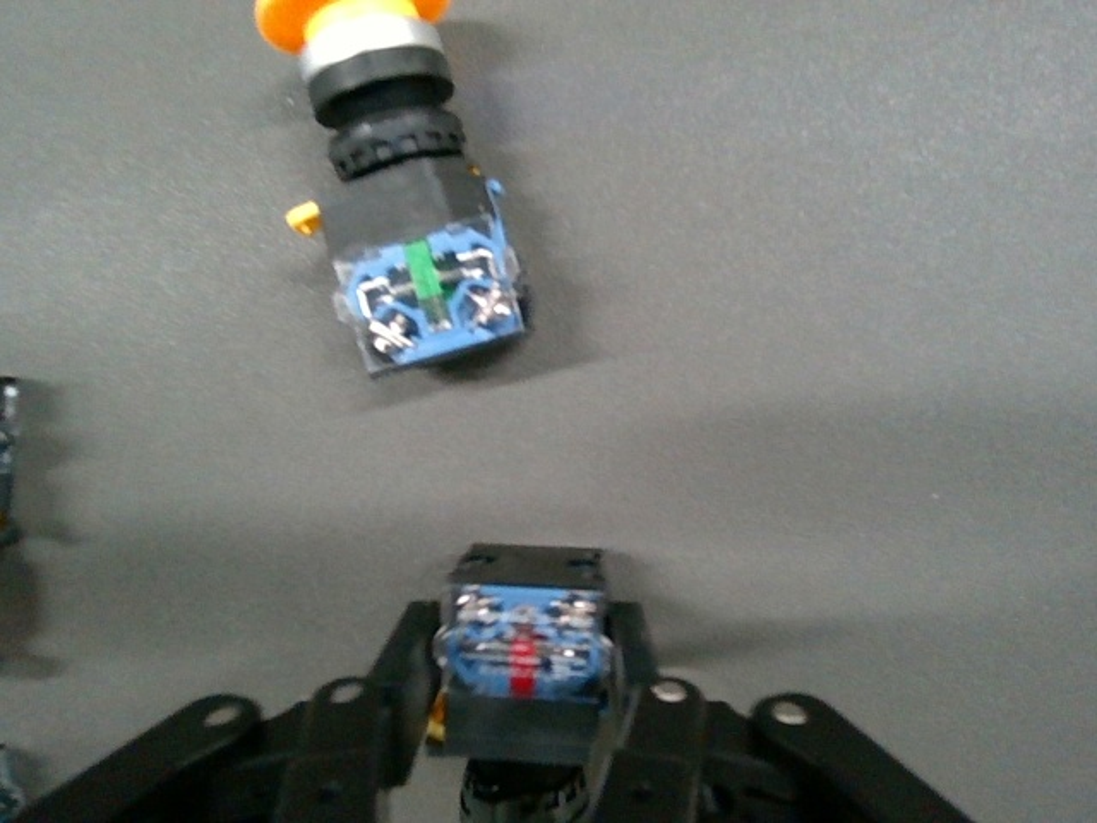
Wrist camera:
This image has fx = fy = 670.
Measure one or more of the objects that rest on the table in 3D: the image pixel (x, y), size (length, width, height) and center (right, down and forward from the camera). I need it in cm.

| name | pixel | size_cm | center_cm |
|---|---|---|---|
| black plastic part | [569, 568] | [3.3, 0.5, 1.9] | [-0.4, 3.5, 15.3] |

